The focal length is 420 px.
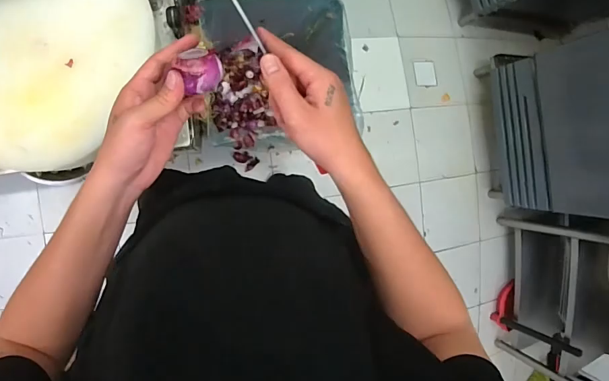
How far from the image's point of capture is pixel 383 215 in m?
0.413

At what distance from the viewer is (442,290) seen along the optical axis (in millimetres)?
427

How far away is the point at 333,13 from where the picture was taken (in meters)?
0.922

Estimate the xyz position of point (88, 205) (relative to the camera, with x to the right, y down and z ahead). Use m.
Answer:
(-0.207, 0.015, 0.362)

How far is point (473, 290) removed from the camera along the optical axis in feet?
5.578

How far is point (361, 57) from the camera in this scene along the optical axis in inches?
59.58

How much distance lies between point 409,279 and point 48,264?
0.370 metres

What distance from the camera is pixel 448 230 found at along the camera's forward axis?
164.5 cm

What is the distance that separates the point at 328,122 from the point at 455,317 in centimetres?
24.9

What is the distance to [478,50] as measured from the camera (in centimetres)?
162.4

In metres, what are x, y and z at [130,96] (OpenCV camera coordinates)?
(-0.167, -0.092, 0.373)

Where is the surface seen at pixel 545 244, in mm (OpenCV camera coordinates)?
(1126, 240, 1680)

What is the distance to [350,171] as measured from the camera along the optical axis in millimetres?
398

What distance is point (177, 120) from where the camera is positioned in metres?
0.422
